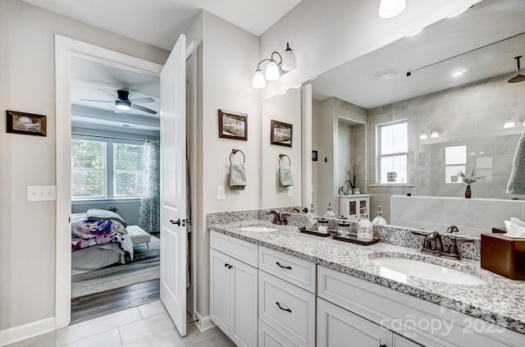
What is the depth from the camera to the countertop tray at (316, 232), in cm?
169.7
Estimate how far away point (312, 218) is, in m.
1.80
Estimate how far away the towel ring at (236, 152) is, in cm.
227.1
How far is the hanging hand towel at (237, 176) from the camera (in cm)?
220.1
